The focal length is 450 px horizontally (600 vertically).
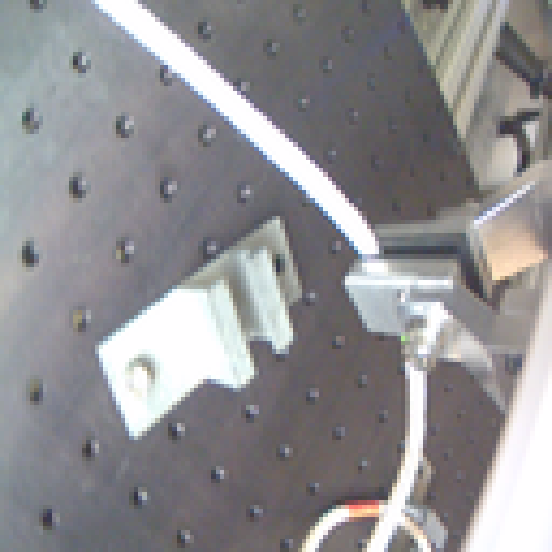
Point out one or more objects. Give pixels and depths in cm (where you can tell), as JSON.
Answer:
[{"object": "fixture", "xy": [204, 334], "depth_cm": 16.2}, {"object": "cable", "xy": [239, 118]}]

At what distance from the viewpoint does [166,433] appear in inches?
6.63

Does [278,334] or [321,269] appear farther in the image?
[321,269]

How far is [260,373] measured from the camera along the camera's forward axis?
19.6 cm

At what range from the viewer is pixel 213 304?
0.15m

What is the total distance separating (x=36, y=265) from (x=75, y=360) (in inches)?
1.11

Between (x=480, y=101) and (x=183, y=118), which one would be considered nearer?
(x=183, y=118)

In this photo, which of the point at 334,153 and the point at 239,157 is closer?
the point at 239,157

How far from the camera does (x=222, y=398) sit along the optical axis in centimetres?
18.3

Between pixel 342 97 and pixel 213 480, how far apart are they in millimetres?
156

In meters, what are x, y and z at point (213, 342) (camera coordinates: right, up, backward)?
(-0.021, -0.018, -0.159)

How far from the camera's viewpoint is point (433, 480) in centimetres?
27.7

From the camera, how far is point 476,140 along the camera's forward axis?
1.915ft

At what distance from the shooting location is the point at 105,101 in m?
0.16

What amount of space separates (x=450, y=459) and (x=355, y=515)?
0.10m

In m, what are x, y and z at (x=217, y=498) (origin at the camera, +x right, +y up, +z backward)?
(-0.023, -0.070, -0.181)

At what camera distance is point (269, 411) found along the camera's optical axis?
0.649 feet

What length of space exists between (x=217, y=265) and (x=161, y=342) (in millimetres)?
33
